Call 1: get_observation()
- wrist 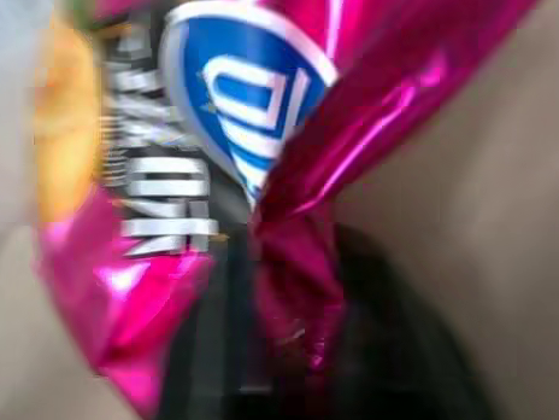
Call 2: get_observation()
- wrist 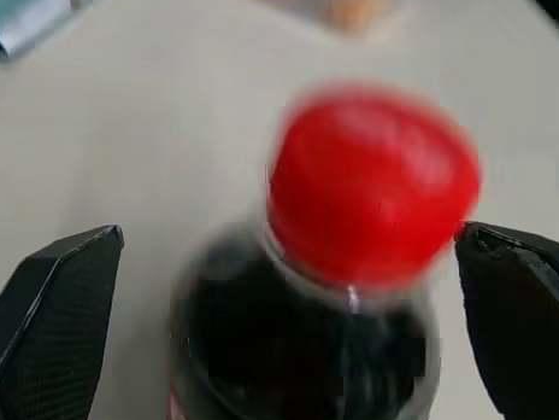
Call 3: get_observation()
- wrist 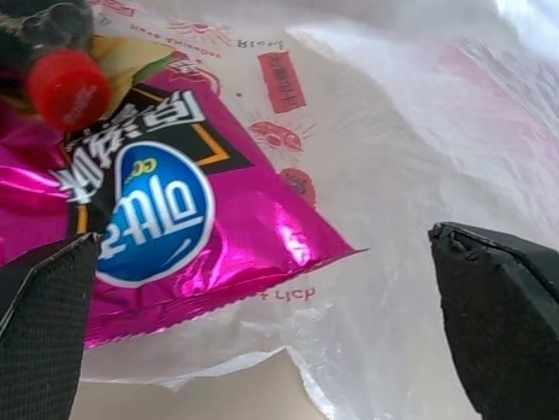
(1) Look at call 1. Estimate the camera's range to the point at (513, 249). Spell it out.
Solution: nine centimetres
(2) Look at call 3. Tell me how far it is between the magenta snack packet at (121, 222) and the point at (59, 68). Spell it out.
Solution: five centimetres
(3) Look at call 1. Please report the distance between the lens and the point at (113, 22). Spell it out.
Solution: ten centimetres
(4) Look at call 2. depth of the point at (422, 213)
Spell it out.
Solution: eight centimetres
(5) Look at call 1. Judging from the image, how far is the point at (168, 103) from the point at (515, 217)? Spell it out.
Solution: seven centimetres
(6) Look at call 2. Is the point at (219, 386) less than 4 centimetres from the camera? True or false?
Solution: false
